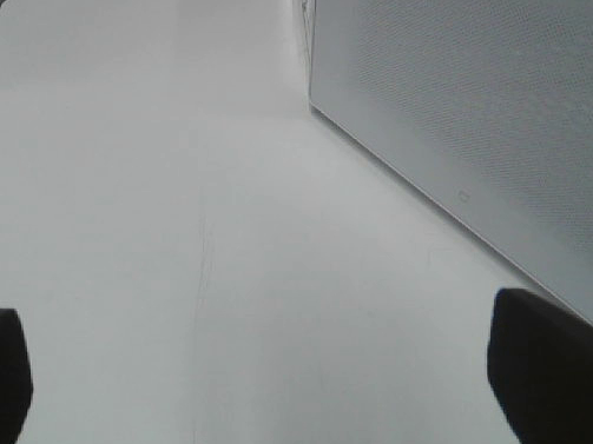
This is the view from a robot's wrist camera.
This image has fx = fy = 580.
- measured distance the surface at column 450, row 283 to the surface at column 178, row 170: 23.7 centimetres.
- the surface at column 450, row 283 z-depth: 42.7 centimetres.
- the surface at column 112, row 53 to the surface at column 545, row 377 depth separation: 48.6 centimetres.
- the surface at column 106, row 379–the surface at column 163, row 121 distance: 24.7 centimetres.
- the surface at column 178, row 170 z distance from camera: 49.0 centimetres.
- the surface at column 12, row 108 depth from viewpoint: 53.7 centimetres.
